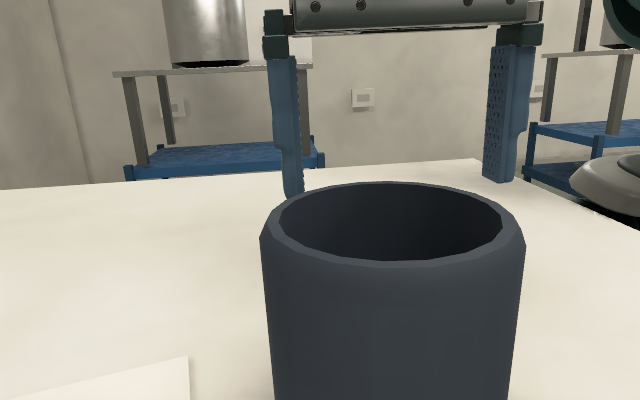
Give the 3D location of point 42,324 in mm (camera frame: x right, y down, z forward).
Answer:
(-197, 89, 288)

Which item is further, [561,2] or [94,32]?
[561,2]

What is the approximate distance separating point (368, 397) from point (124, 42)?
347.6 centimetres

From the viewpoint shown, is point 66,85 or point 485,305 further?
point 66,85

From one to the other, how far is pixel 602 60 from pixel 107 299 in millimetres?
4242

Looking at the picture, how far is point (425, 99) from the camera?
3.386 m

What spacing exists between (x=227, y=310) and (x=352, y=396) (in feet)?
0.643

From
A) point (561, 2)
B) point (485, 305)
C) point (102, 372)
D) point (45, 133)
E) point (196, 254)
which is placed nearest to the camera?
point (485, 305)

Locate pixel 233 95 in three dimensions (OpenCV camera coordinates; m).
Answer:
(-0.685, -0.828, 3.213)

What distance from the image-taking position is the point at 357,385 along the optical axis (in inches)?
4.51

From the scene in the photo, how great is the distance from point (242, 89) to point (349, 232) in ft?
10.537

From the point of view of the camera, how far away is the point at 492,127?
0.233 m

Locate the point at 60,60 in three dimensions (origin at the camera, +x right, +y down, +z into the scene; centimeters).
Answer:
(-191.0, -102.7, 298.4)

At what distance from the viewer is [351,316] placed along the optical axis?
10.8 centimetres

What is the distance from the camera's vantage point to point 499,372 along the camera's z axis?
0.405ft

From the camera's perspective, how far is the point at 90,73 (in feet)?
10.022

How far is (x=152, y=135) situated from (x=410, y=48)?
85.75 inches

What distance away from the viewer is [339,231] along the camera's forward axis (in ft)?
0.599

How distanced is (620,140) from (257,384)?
2.509 m

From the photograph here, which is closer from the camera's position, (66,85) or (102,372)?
(102,372)

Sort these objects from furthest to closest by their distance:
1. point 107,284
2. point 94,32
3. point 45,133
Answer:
point 94,32
point 45,133
point 107,284

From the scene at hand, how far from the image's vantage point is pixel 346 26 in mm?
186

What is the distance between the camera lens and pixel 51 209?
54.5cm
